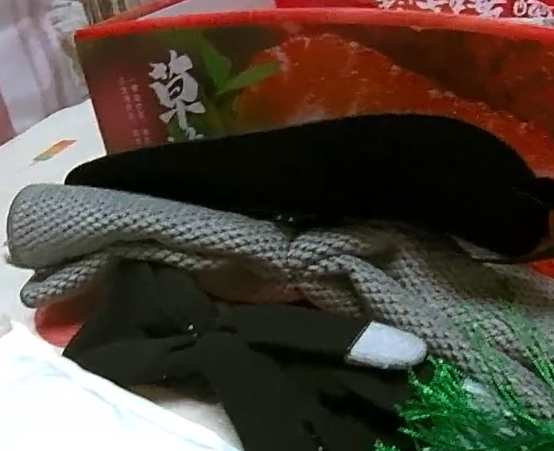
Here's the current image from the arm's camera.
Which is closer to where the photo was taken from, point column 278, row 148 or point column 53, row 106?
point column 278, row 148

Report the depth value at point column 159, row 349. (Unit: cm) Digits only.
22.0

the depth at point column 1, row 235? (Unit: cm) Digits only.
37.6

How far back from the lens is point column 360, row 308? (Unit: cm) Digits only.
23.6

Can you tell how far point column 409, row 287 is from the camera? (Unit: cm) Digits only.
22.5

